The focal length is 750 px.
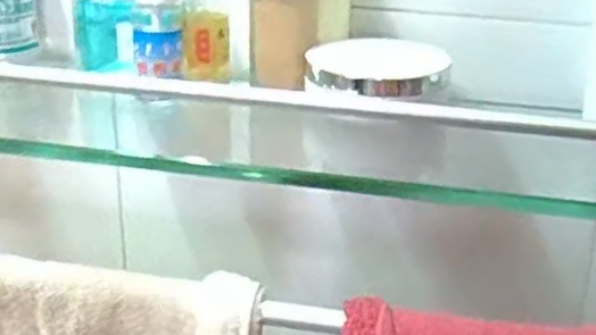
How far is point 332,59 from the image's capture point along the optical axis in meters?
0.369

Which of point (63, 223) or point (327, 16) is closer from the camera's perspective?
point (327, 16)

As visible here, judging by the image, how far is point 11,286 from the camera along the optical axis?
0.392 m

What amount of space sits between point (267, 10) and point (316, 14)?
0.030 metres

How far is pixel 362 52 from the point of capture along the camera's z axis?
0.376 metres

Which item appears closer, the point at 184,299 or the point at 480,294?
the point at 184,299

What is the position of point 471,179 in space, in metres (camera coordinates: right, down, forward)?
(0.106, 0.008, 0.451)

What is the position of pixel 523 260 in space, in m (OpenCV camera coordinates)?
(0.135, 0.056, 0.442)

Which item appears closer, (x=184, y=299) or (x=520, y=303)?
(x=184, y=299)

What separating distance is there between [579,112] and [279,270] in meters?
0.220

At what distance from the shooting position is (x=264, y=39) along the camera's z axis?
386 millimetres

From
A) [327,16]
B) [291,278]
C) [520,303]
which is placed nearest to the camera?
[327,16]

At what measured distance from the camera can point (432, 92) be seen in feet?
1.213

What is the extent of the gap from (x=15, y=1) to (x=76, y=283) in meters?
0.173

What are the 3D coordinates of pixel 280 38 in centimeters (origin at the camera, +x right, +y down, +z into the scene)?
(-0.9, -6.7, 38.6)

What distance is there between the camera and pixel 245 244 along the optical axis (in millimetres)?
500

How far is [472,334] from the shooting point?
1.112 ft

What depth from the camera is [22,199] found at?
54.2 centimetres

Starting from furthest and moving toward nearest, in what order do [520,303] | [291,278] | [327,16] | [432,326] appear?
[291,278]
[520,303]
[327,16]
[432,326]

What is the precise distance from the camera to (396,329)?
343mm

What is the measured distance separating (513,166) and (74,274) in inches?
9.63

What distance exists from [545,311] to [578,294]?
0.073 feet

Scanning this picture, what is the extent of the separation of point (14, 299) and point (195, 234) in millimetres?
137
